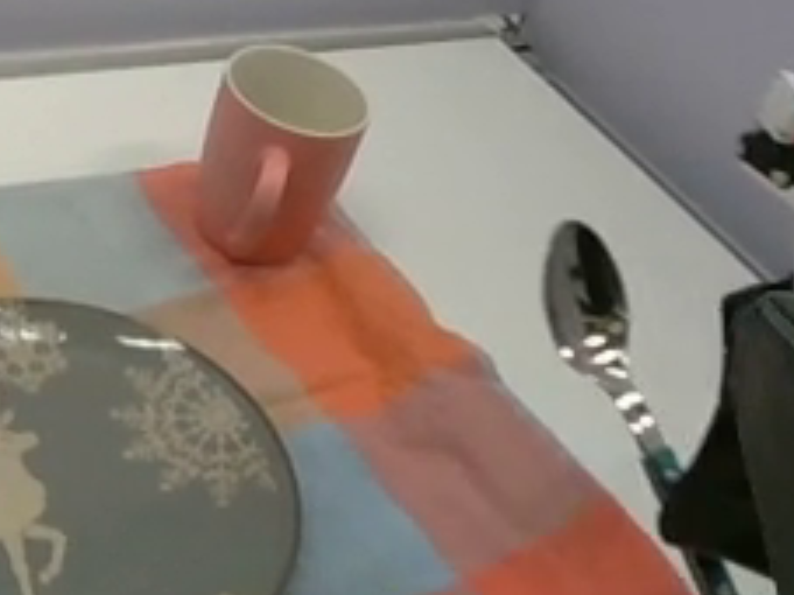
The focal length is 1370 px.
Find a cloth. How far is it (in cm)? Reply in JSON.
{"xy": [473, 589], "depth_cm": 63.0}
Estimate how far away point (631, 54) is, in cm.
108.6
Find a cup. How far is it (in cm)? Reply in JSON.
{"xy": [285, 127], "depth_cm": 69.5}
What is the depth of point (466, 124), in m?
0.972
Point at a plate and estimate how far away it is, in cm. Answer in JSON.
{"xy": [124, 547], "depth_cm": 57.5}
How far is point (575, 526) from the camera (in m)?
0.681
